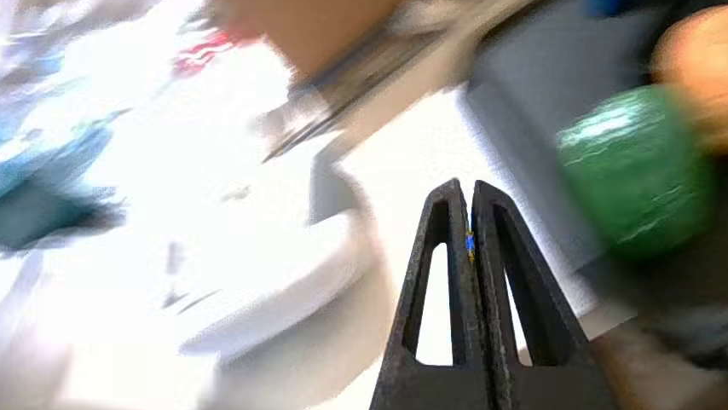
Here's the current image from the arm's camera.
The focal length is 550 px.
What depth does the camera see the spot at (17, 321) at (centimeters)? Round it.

Approximately 57 centimeters.

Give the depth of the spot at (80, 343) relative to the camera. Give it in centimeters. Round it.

52 centimeters from the camera.

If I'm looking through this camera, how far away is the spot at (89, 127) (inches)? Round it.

Around 22 inches.

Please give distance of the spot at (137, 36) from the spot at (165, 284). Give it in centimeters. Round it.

About 22 centimeters apart.

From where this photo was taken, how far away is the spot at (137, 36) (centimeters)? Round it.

It's about 51 centimeters away.

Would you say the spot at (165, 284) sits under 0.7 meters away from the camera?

yes

